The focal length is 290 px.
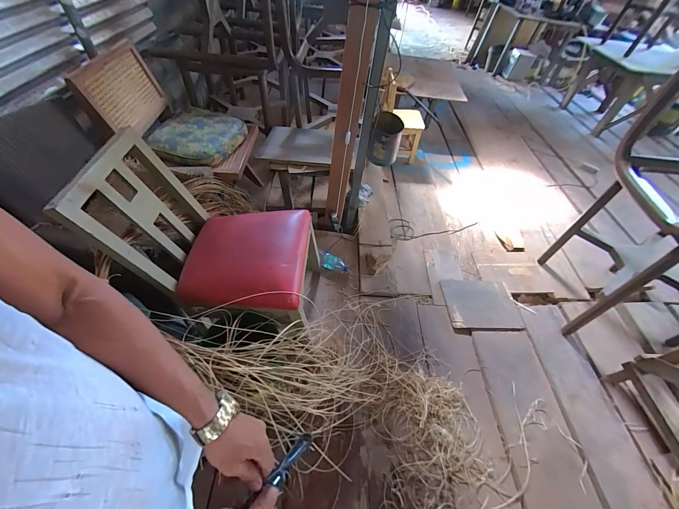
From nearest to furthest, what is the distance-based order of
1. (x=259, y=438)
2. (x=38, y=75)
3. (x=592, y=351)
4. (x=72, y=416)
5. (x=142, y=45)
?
1. (x=72, y=416)
2. (x=259, y=438)
3. (x=38, y=75)
4. (x=592, y=351)
5. (x=142, y=45)

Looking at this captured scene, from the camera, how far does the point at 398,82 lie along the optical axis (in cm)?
221.7

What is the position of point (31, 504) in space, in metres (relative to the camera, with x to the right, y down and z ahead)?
(-0.204, 0.165, 0.190)

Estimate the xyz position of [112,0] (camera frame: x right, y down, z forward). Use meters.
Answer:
(-1.219, -1.365, 1.543)

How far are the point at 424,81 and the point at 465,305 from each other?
1721 mm

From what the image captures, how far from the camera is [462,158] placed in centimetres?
245.8

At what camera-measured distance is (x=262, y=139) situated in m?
1.952

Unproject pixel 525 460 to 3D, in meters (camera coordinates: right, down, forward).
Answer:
(0.722, 0.800, 1.115)

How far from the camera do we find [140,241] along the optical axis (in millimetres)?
1029

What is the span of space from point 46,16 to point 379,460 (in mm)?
2259

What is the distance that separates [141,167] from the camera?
1038 millimetres

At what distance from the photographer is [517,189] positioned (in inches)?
85.38

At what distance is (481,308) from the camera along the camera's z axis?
149.4cm

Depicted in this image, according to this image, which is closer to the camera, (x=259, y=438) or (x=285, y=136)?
(x=259, y=438)

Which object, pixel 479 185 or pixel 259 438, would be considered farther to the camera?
pixel 479 185

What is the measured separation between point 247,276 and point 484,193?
186.6 cm

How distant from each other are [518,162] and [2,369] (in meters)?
2.868

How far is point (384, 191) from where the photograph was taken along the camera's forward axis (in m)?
2.032

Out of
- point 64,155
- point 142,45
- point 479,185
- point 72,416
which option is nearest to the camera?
point 72,416

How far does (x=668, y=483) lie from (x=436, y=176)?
6.337 feet

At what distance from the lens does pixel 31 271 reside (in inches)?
10.41

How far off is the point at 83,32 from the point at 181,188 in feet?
3.207

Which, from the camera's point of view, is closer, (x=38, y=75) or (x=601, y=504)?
(x=601, y=504)
